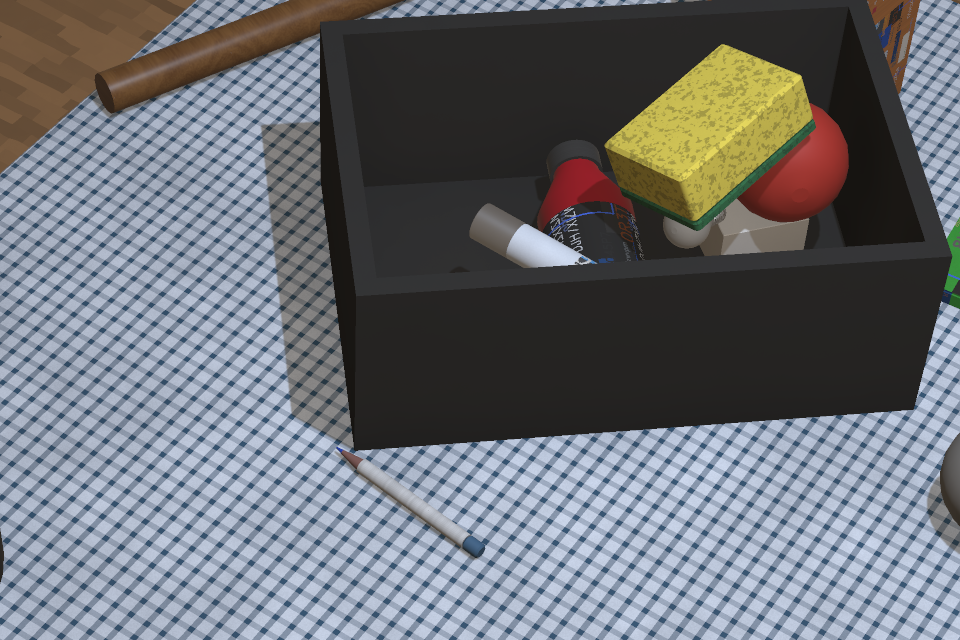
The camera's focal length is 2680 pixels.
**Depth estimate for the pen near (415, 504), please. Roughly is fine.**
around 1.4 m

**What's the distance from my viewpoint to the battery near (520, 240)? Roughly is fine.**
around 1.4 m

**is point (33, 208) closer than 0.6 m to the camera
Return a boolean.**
false

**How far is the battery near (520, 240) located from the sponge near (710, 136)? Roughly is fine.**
around 0.1 m

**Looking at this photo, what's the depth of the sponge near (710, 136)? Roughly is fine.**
around 1.4 m

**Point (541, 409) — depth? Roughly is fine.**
around 1.4 m

